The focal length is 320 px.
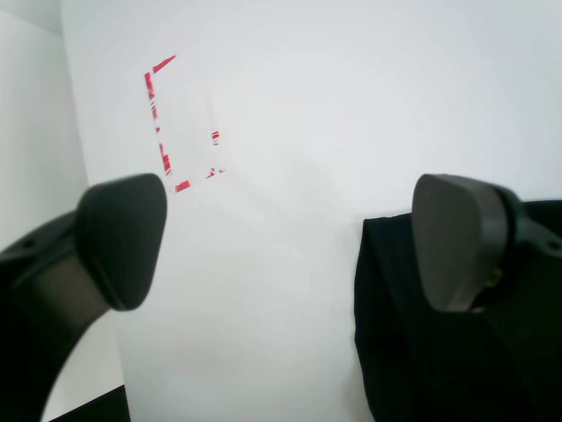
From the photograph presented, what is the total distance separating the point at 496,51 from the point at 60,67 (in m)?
0.675

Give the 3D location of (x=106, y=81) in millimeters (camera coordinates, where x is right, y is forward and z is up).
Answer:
(-230, 434, 171)

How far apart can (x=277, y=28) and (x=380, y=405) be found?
33.4 centimetres

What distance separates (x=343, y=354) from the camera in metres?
0.256

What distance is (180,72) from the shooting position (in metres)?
0.365

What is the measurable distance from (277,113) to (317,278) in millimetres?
153

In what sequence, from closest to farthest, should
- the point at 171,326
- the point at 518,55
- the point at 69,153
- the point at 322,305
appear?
the point at 518,55 → the point at 322,305 → the point at 171,326 → the point at 69,153

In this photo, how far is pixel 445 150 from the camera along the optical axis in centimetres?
22.0

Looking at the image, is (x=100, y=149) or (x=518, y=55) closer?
(x=518, y=55)

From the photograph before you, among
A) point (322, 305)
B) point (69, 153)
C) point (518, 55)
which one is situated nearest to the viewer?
point (518, 55)

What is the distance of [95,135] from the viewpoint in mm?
441

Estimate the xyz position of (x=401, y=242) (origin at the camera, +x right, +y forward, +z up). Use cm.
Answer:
(9.0, 23.2, -2.4)

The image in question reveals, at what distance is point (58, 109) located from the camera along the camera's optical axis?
0.581 m

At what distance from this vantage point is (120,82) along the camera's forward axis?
1.377 ft

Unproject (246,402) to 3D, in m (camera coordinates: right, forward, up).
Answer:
(-0.033, 0.306, -0.185)

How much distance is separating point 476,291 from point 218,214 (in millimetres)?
281

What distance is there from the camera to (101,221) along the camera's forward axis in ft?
0.245

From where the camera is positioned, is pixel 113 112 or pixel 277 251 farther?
pixel 113 112

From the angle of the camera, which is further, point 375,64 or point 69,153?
point 69,153

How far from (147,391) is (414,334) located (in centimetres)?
32.2

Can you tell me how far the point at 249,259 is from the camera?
306 mm

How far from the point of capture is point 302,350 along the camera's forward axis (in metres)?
0.275

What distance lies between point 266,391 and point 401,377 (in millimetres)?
129
